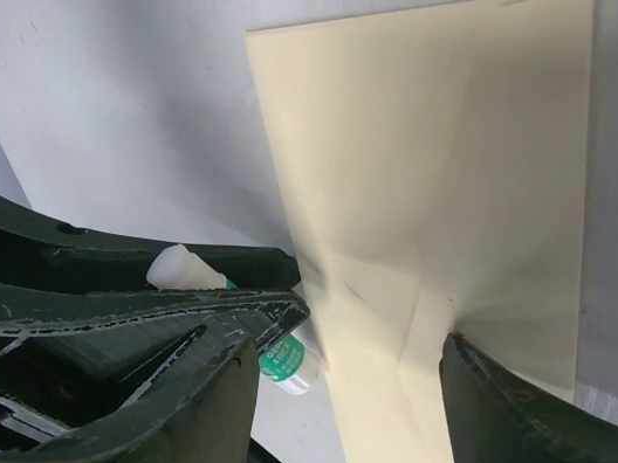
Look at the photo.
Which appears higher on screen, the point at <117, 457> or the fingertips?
The fingertips are higher in the shot.

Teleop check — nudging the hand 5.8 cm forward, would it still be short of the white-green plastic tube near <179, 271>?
No

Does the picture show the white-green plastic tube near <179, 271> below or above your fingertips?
The white-green plastic tube near <179, 271> appears above the fingertips in the picture.

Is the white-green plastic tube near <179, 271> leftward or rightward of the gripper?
Left for the white-green plastic tube near <179, 271>.

